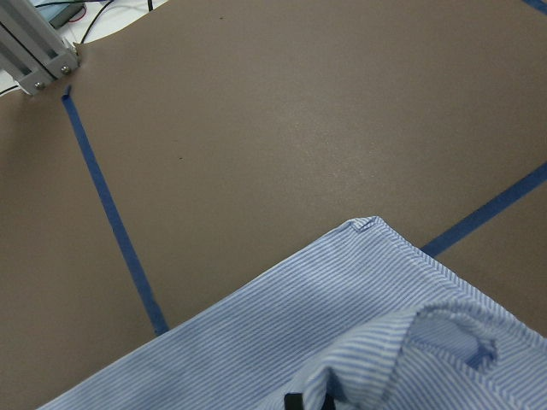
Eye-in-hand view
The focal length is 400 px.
By my estimate, pixel (461, 78) is 31.7 centimetres from the camera.
The camera is separated from pixel (477, 58) by 32.2 centimetres.
Pixel (441, 137) is at a depth of 29.7 centimetres.
Weighing pixel (532, 126) against pixel (413, 324) for camera distance, the nearer is pixel (413, 324).
Pixel (441, 137) and pixel (81, 396) sit about 31.4 centimetres from each other.
